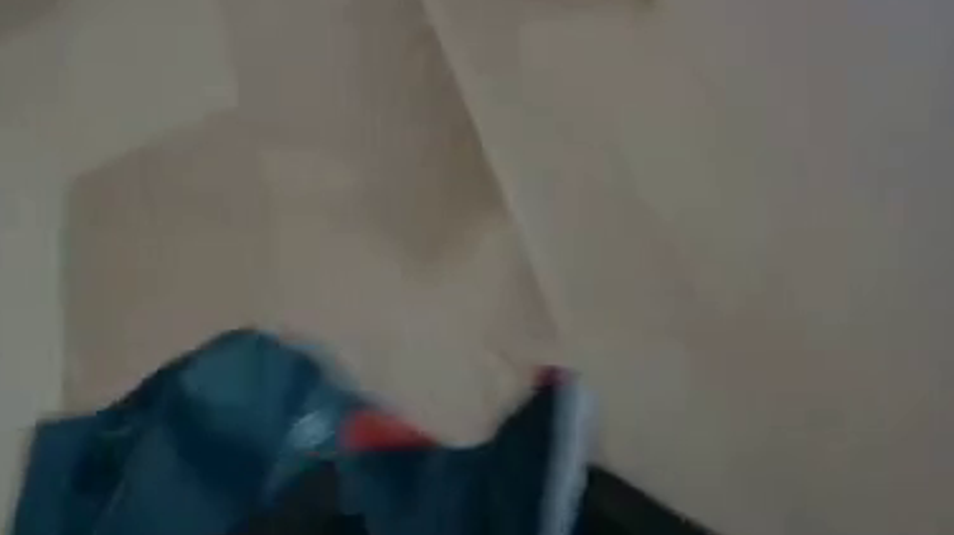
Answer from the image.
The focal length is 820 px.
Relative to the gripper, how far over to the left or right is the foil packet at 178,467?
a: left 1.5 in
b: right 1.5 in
a: left 1.5 in
